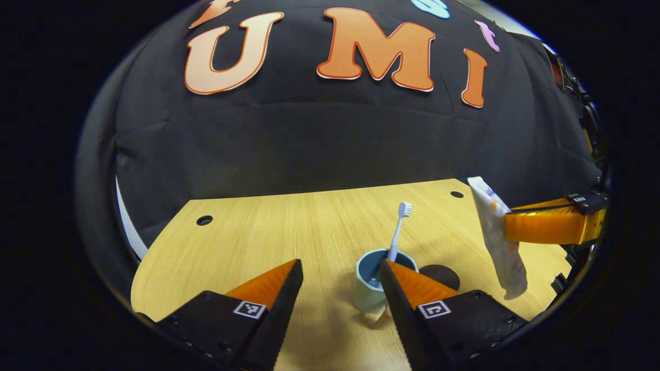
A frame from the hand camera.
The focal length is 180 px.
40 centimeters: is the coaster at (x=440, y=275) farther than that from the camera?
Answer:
No
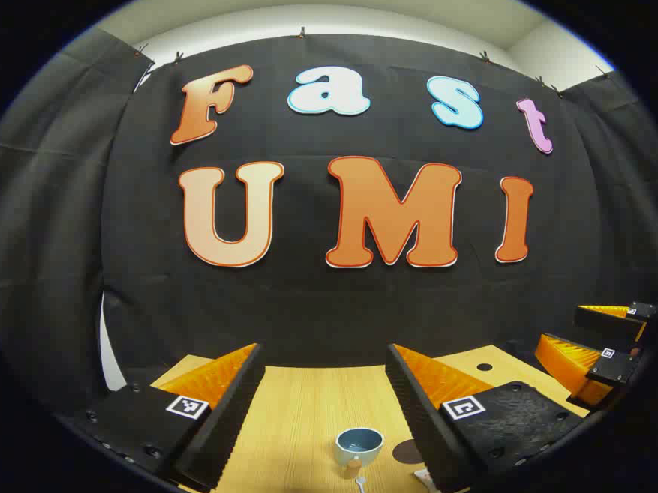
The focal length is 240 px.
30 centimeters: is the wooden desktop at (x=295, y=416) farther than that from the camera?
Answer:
Yes
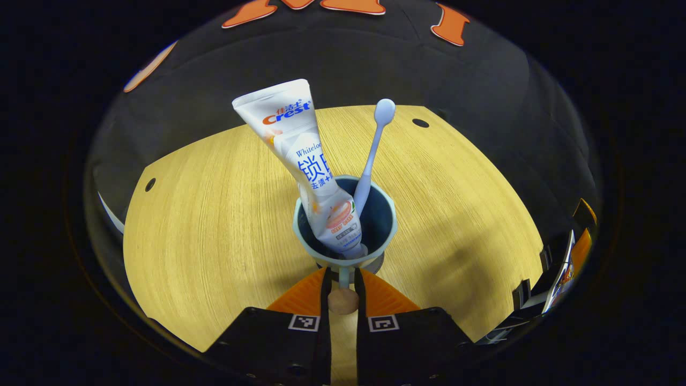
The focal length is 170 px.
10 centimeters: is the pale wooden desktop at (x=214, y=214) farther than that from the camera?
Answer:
Yes
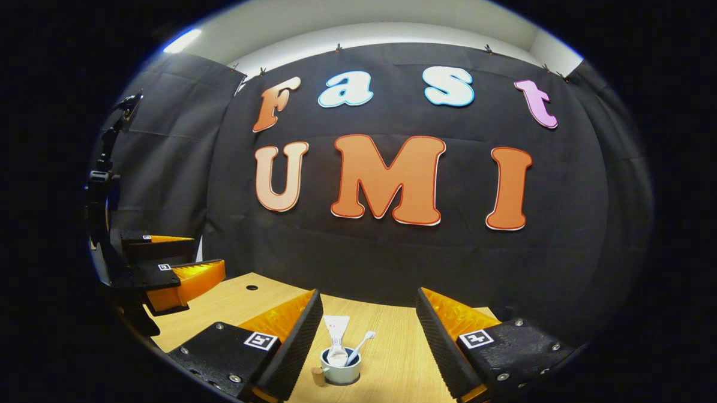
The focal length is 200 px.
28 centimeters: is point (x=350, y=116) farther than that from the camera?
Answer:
Yes
